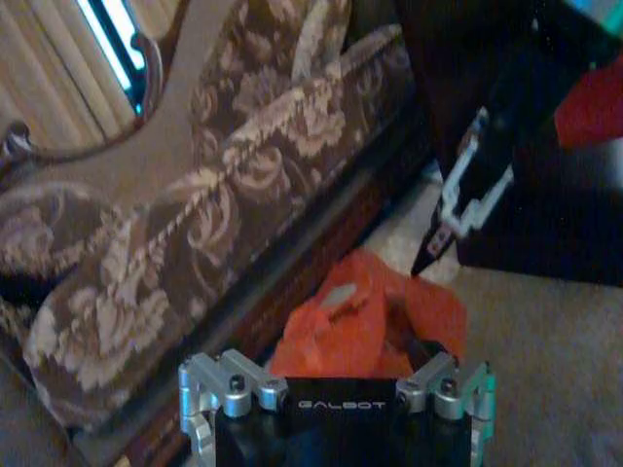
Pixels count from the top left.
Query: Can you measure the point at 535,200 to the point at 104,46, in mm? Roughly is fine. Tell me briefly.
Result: Roughly 2227 mm in a straight line.
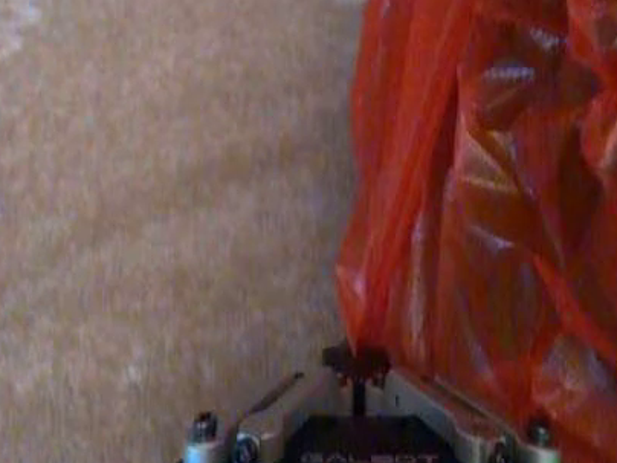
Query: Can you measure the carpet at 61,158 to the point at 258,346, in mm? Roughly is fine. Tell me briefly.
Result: Roughly 169 mm in a straight line.
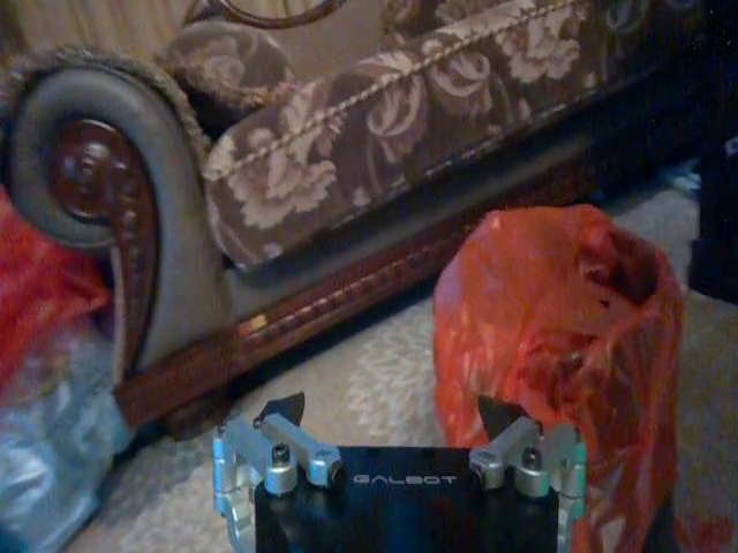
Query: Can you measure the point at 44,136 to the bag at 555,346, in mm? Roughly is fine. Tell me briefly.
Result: Roughly 836 mm in a straight line.
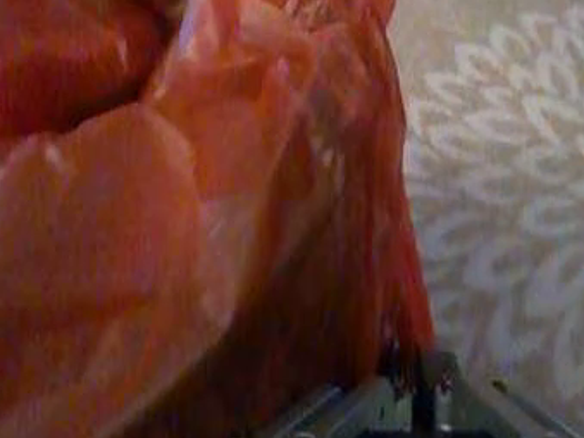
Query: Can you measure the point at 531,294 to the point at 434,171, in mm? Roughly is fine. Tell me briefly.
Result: Roughly 127 mm in a straight line.
